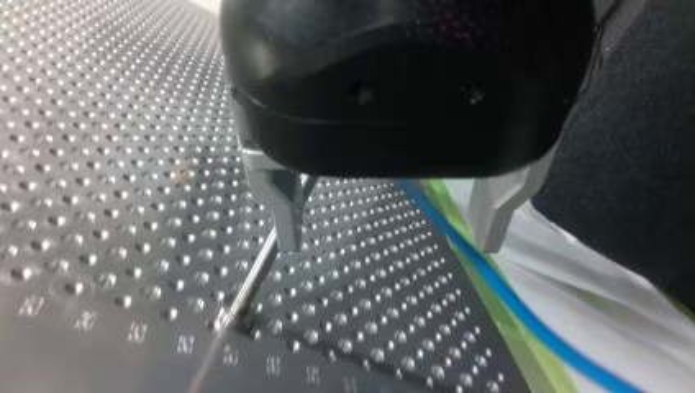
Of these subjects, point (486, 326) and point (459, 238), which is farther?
point (459, 238)

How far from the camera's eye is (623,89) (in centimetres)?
78.0

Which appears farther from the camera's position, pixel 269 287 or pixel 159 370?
pixel 269 287

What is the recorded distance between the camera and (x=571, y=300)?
0.49 metres

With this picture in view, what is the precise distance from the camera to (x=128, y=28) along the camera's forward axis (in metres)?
0.51

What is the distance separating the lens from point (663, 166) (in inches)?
28.42

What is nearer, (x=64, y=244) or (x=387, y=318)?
(x=64, y=244)

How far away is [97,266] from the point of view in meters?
0.23

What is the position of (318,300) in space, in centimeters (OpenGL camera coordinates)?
(-2.0, -5.1, -28.7)

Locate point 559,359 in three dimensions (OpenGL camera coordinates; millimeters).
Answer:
(153, -109, -370)

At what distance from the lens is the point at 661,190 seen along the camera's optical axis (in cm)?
72.4

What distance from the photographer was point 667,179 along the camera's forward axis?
718 millimetres

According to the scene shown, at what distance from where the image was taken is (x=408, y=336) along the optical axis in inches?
11.74

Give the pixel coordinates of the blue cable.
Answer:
[499, 289]

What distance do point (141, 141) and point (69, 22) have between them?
20.2 cm

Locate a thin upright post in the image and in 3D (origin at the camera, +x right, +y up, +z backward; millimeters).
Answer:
[249,284], at (-48, -33, -230)

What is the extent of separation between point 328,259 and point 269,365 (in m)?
0.11

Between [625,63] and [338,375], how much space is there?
77.6 cm

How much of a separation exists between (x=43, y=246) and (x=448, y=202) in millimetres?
408
